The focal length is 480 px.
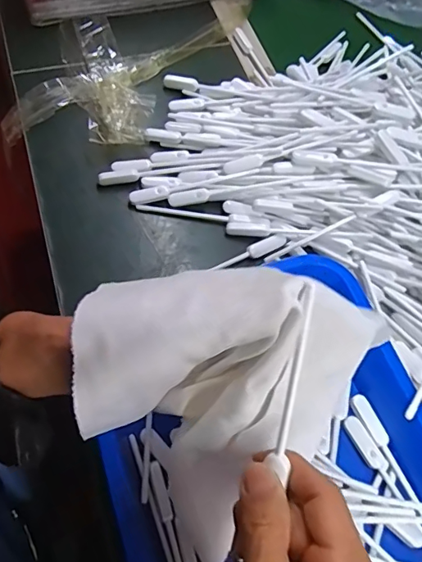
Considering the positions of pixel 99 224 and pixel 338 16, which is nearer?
pixel 99 224

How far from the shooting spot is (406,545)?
423 mm

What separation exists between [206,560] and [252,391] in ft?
0.578

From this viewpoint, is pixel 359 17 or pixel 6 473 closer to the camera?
pixel 6 473

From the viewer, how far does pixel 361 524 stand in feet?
1.353

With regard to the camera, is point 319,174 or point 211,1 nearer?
point 319,174

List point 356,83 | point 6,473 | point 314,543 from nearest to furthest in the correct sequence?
point 314,543 → point 6,473 → point 356,83

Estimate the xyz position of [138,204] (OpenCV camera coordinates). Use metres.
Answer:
(-0.082, -0.084, 0.510)

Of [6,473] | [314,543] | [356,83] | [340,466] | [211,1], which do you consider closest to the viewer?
[314,543]

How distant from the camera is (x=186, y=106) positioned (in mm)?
570

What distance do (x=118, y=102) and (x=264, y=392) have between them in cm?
40.5

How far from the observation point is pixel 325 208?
524 mm

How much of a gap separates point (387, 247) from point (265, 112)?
207mm

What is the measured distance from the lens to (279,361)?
276 millimetres

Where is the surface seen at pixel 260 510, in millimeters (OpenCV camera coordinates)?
(24, 122, 268)

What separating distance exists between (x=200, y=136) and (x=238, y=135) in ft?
0.145

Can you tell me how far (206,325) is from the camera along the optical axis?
255 millimetres

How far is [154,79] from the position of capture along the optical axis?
0.596m

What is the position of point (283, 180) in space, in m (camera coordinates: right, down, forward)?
(0.075, -0.110, 0.528)

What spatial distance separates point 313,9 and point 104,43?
32.8 cm

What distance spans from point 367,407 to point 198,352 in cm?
26.1

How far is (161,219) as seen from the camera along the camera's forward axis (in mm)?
511

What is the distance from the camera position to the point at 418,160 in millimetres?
526
